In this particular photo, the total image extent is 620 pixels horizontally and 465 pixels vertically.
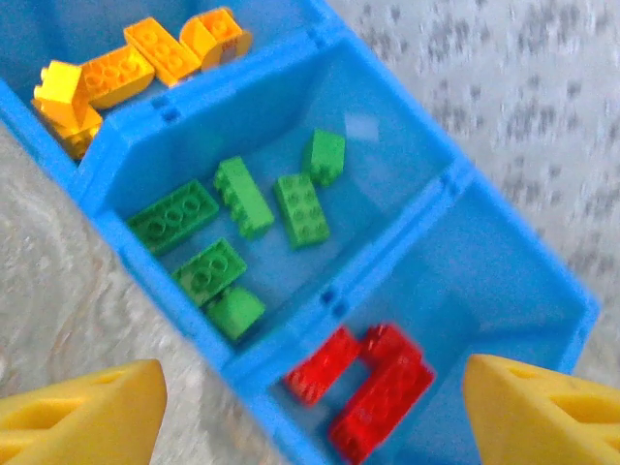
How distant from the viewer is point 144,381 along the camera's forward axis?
0.08 m

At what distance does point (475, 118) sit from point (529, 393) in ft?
1.29

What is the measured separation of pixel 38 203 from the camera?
0.938 ft

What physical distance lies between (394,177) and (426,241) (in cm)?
7.1

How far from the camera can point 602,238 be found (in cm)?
40.1

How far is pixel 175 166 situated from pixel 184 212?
0.04 m

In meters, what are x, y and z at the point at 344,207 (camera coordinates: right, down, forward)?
(0.033, -0.025, 0.374)

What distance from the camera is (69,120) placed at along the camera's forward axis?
0.880 feet

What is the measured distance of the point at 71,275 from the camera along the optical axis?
277 millimetres

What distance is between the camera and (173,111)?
0.746 feet

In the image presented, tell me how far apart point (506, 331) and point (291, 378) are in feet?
0.66

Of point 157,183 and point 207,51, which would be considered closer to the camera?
point 157,183

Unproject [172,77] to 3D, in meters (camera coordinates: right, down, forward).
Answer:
(-0.124, -0.140, 0.337)

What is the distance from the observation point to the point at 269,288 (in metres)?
0.32

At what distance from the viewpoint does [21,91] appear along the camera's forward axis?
30.6 cm

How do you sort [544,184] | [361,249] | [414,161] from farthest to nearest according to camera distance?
[544,184], [414,161], [361,249]

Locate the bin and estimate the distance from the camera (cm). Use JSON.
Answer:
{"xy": [397, 165], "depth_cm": 33.8}

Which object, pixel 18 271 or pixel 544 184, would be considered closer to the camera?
pixel 18 271
